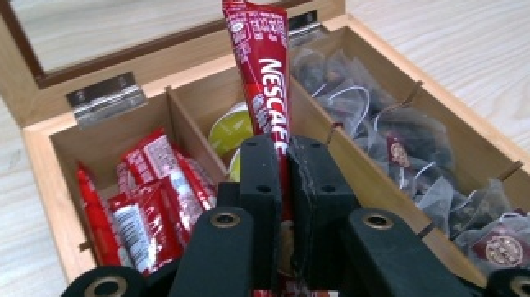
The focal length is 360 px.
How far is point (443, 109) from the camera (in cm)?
21.3
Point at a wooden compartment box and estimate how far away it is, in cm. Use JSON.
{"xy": [181, 64], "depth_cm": 21.8}
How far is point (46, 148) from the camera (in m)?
0.179
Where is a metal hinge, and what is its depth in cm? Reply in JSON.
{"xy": [110, 97], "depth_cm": 20.2}
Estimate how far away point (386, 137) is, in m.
0.211
